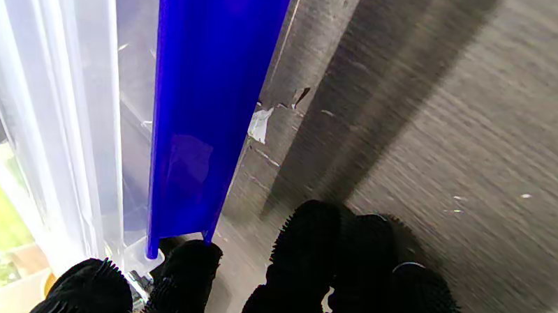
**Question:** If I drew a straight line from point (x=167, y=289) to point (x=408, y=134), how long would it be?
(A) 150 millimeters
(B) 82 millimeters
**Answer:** B

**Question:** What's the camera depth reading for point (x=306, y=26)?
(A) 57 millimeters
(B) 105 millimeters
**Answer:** B

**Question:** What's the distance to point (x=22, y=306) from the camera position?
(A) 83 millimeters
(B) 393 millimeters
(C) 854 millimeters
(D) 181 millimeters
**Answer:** B

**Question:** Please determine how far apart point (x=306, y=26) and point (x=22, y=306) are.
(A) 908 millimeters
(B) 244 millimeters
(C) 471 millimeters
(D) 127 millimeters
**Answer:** C

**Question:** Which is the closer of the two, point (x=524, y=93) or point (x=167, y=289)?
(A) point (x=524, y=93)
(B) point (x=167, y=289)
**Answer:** A

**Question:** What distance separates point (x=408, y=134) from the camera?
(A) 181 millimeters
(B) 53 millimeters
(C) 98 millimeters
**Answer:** C

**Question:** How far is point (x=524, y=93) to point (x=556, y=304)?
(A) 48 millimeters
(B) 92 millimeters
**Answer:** A

